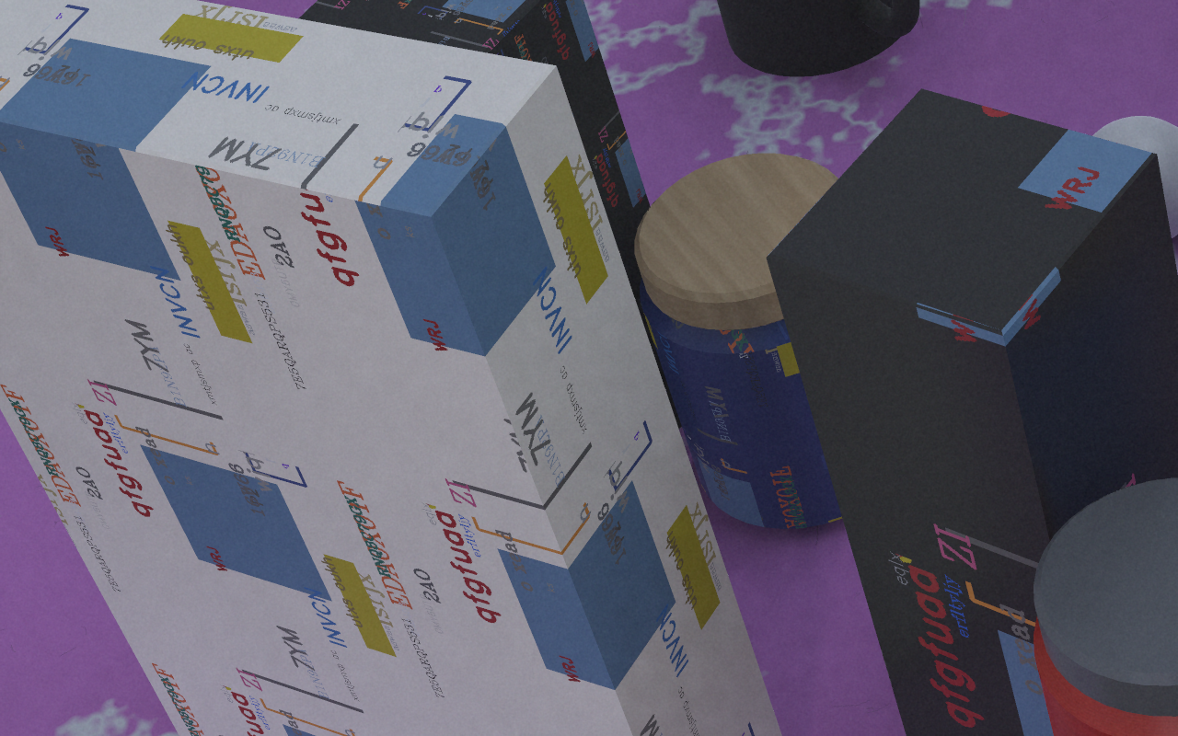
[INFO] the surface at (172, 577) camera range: 0.855 m
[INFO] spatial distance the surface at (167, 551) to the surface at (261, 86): 0.186 m
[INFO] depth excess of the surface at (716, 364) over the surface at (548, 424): 0.176 m
